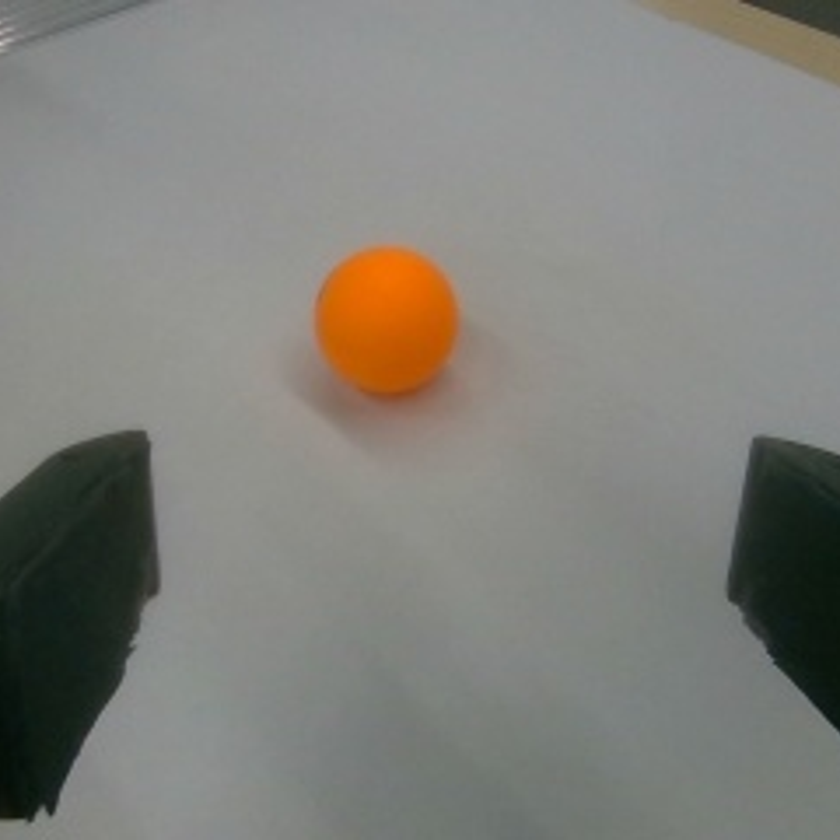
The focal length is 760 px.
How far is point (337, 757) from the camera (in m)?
0.17
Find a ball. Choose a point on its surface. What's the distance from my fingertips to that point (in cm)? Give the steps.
Where the fingertips would meet: at (433, 464), depth ≈ 11.2 cm
Ball: at (386, 320), depth ≈ 20.1 cm
Ahead = object depth - fingertip depth = 20.1 - 11.2 = 8.9 cm
Right of the fingertips ≈ -0.5 cm
Down from the fingertips ≈ -3.3 cm
Straight-line distance = √(ahead² + right² + down²) = √(8.9² + (-0.5)² + (-3.3)²) = 9.5 cm
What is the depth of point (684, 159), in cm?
30.6
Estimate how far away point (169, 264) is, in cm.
26.3
